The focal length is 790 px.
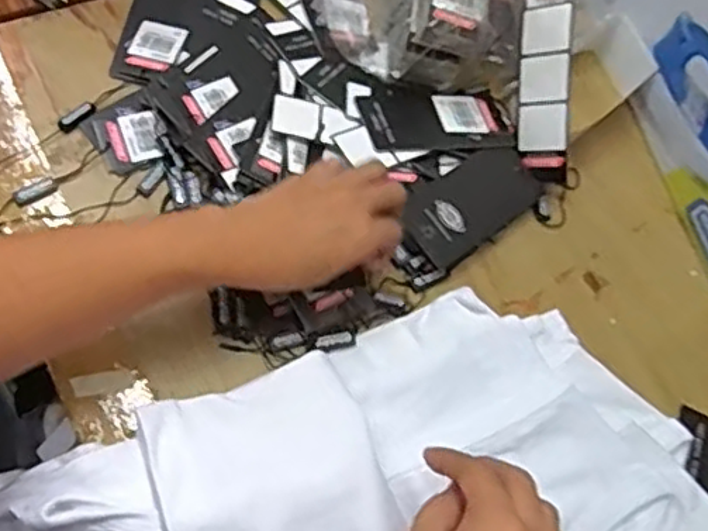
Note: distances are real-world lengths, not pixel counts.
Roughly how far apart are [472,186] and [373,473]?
0.719 ft

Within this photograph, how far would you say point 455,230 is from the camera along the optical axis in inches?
20.93

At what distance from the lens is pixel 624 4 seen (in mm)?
625

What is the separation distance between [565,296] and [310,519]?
9.72 inches

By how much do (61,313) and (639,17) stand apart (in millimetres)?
470

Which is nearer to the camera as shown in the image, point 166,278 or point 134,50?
point 166,278

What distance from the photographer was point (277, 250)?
41.9 centimetres

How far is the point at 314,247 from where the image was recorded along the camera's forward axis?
43.2 centimetres

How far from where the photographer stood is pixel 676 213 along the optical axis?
2.011ft

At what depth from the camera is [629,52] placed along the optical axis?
2.043 feet

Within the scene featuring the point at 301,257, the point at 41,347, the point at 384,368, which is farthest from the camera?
the point at 384,368

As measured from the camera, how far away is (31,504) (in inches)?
15.12

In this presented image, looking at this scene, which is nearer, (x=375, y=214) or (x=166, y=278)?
(x=166, y=278)

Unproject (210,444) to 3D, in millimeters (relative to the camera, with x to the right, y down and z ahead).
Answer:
(-76, 93, 410)

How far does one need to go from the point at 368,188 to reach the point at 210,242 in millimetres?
107

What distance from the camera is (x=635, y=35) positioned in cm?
61.6

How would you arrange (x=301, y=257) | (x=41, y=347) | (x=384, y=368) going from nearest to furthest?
(x=41, y=347) < (x=301, y=257) < (x=384, y=368)

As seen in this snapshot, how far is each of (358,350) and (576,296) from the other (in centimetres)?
16.2

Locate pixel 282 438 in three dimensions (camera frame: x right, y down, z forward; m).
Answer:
(-0.039, 0.090, 0.419)

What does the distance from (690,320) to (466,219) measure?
16.4 centimetres

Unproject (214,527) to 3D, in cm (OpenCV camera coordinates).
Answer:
(-6.9, 12.7, 38.7)

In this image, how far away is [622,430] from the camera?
50.1cm
